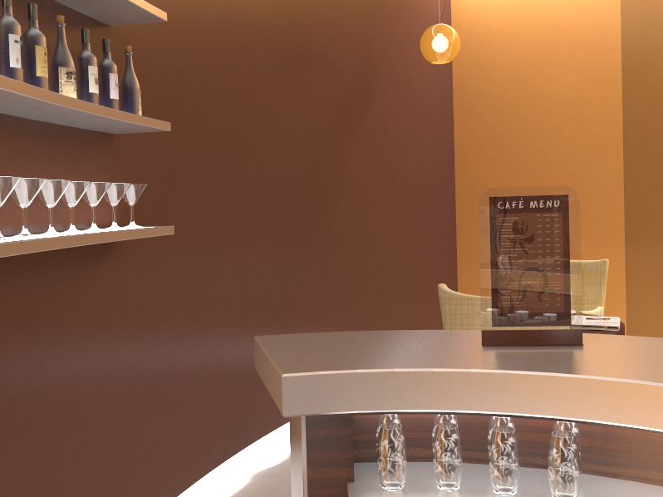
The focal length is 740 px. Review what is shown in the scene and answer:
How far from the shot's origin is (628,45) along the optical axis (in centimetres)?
586

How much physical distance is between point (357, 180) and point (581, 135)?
6.70ft

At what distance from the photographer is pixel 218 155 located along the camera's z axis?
3957mm

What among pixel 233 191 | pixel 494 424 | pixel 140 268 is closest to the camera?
pixel 494 424

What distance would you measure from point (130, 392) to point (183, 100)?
1.43 meters

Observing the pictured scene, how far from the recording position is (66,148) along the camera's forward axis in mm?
2695

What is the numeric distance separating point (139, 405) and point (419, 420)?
1734 mm

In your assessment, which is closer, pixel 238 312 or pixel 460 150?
pixel 238 312

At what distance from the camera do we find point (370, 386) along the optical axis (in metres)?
1.71

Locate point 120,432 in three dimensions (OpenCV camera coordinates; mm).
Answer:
(-876, 761, 3078)

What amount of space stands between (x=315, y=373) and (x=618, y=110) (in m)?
5.05

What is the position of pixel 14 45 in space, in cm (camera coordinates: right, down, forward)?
(-90, -58, 208)

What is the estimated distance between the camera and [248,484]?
3.96m

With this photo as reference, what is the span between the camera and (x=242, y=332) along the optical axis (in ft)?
13.8

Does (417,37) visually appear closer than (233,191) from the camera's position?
No

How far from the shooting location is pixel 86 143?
9.30 feet

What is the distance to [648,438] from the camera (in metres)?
1.71

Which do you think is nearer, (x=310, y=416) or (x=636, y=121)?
(x=310, y=416)

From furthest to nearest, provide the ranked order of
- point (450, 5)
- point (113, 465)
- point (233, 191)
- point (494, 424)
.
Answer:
point (450, 5)
point (233, 191)
point (113, 465)
point (494, 424)

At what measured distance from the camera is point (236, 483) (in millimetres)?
3988

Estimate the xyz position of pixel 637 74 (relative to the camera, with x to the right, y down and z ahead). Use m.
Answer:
(2.44, -1.39, 5.84)

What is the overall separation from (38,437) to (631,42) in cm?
527

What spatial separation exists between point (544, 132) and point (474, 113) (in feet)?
2.26
